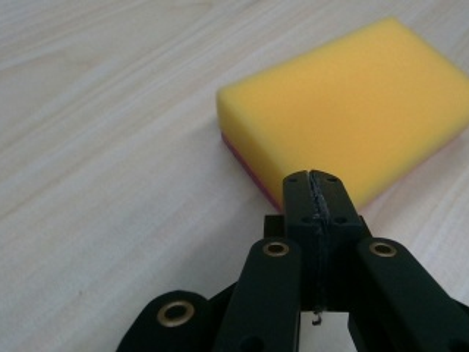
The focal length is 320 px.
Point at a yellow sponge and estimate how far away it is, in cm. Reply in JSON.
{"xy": [346, 113], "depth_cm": 11.8}
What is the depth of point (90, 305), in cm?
11.4
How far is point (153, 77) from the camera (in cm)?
16.7
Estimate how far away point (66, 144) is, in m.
0.14
